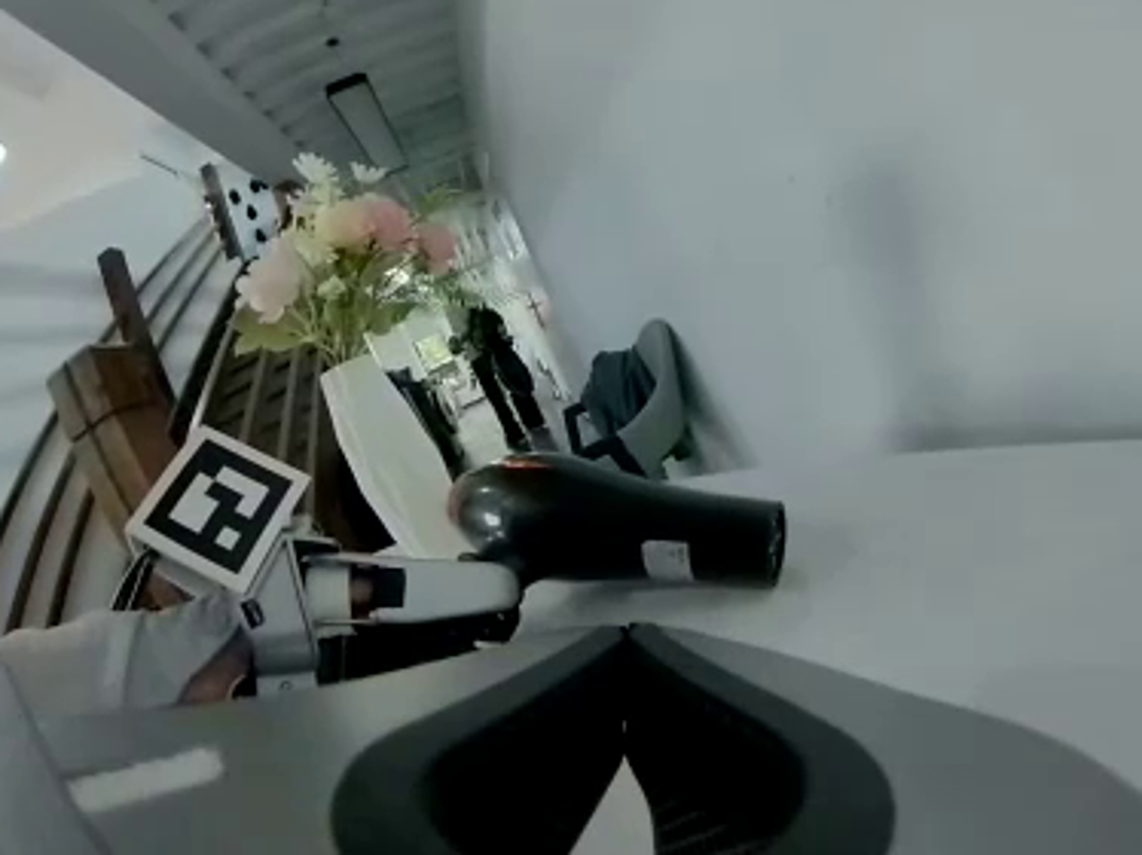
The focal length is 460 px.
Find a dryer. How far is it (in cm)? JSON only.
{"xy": [633, 523], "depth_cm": 24.9}
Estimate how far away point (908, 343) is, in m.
0.470
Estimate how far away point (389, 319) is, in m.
0.362
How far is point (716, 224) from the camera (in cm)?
73.3
